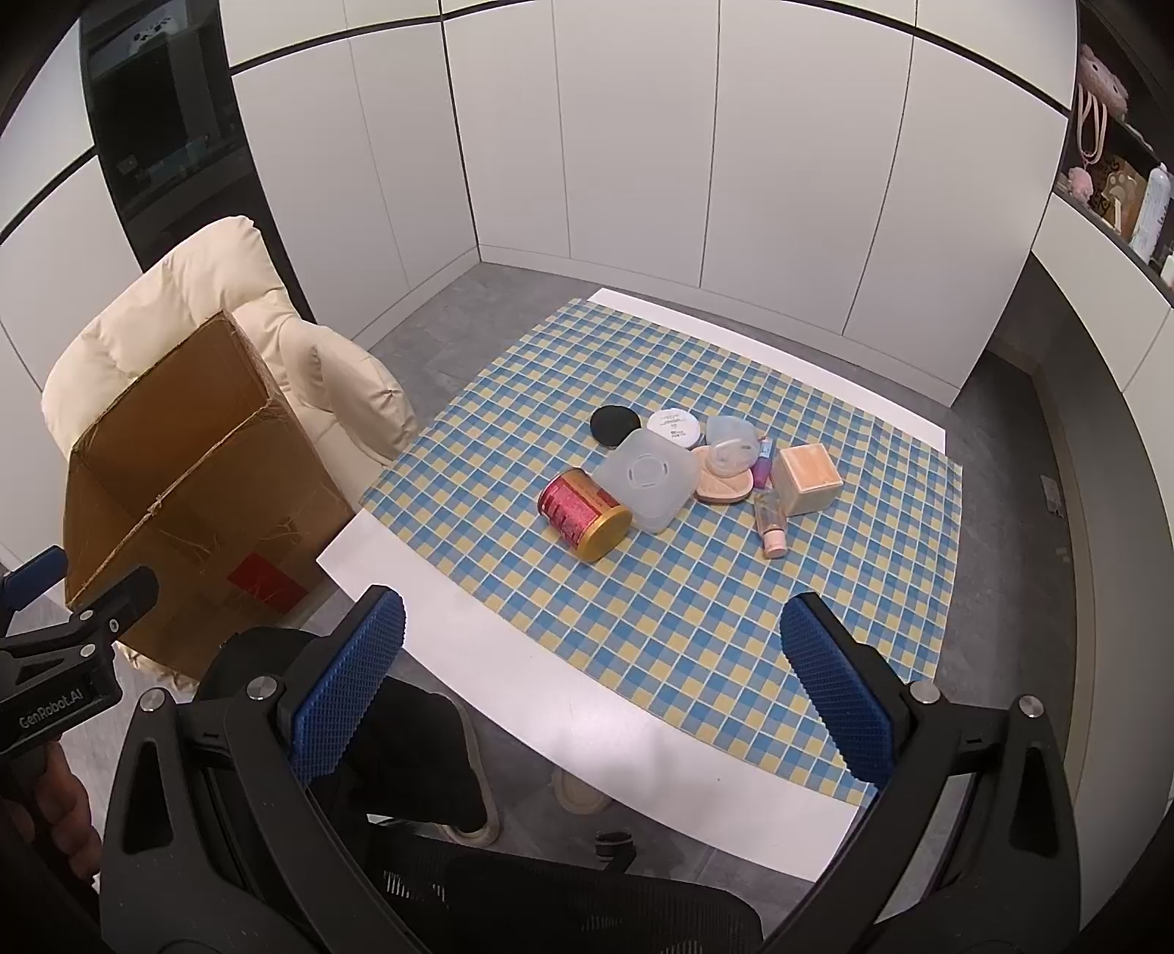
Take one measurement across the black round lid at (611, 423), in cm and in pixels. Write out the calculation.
Actual size ≈ 5.3 cm
Endpoints: (593, 439), (630, 408)
Apparent size = √((630 − 593)² + (439 − 408)²) = 48 px
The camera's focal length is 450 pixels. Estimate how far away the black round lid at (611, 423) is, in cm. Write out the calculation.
Distance from the camera = focal length × actual size ÷ apparent size = 450 × 5.3 ÷ 48 = 49.7 cm
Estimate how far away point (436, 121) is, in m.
1.12
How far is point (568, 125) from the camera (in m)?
1.07
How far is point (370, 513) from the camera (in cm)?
42.6
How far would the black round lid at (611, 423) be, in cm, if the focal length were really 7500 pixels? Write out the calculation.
Distance from the camera = focal length × actual size ÷ apparent size = 7500 × 5.3 ÷ 48 = 828.1 cm
